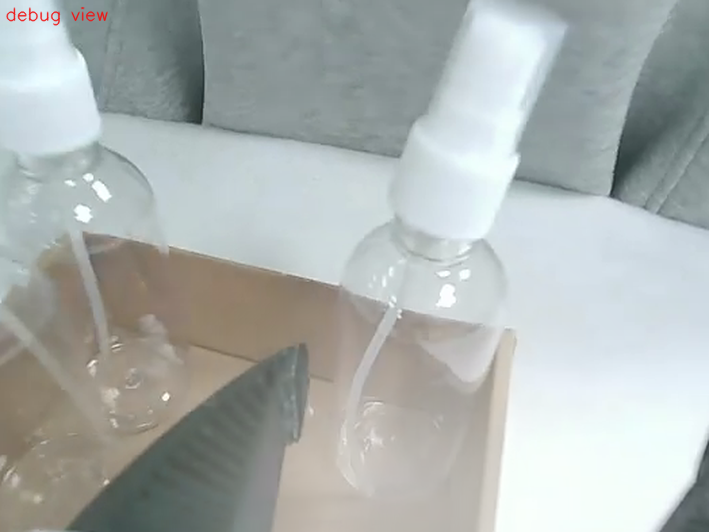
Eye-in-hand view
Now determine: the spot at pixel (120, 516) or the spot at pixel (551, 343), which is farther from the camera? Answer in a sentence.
The more distant is the spot at pixel (551, 343).
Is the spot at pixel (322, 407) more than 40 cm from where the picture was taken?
no
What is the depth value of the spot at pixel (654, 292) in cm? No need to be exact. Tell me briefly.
About 29 cm.
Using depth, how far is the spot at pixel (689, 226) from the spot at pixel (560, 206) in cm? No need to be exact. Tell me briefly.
Approximately 7 cm.
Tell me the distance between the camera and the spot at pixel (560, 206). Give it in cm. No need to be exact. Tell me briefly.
33 cm.
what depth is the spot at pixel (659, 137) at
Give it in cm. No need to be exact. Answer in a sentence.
Its depth is about 29 cm.
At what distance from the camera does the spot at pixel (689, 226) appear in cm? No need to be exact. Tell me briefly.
About 33 cm from the camera.
